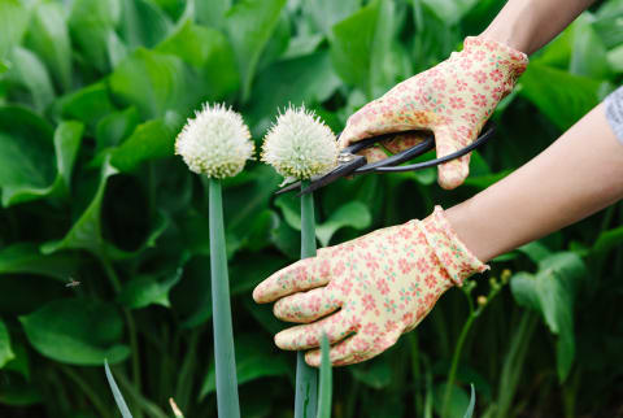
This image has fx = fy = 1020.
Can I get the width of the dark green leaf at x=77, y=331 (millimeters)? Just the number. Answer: 86
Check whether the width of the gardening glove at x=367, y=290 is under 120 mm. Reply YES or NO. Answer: YES.
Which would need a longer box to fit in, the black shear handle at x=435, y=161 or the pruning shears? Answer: pruning shears
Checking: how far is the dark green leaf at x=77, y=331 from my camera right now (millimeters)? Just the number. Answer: 1355
